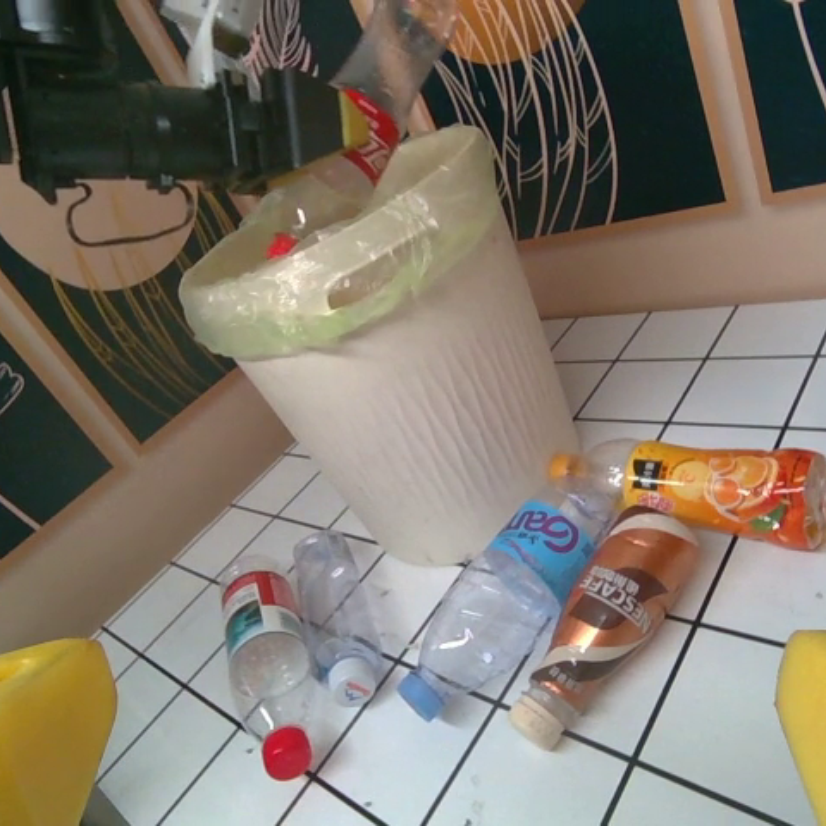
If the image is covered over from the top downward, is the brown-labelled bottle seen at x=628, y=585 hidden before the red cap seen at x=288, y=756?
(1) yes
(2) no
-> 1
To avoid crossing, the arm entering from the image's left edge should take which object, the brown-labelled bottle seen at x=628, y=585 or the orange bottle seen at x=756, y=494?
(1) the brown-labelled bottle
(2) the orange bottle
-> 1
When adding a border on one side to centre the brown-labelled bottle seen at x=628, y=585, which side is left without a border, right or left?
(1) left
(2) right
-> 1
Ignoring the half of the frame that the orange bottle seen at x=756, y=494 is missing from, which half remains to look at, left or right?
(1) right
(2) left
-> 1
